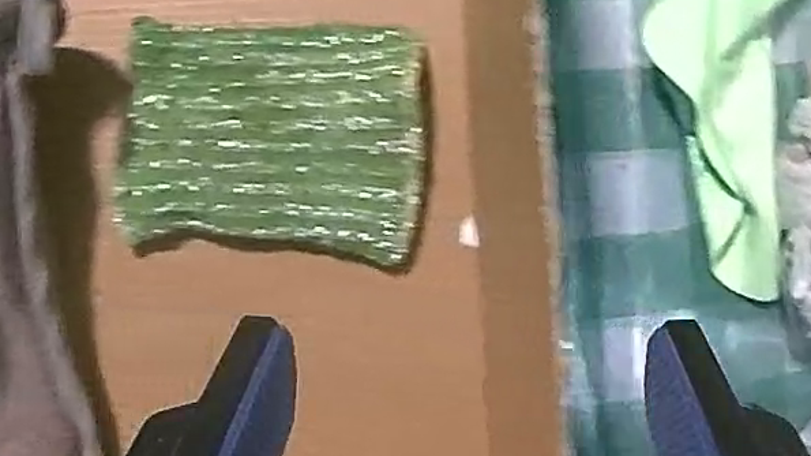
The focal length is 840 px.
Q1. Which half of the photo would you search to find the lime-green cloth at 723,19, right or left?
A1. Right.

Q2. To slide the green knitted cloth at 280,142 to the nearest side edge of the photo, which way should it move, left or right?
A2. Left.

